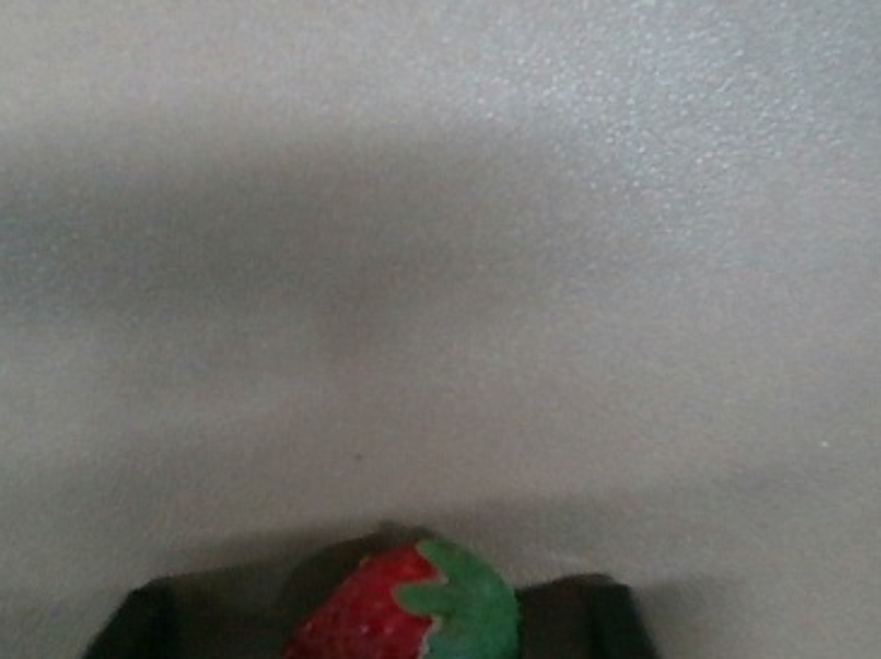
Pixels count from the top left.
The strawberry sits 3.2cm from the gripper's fingertips.
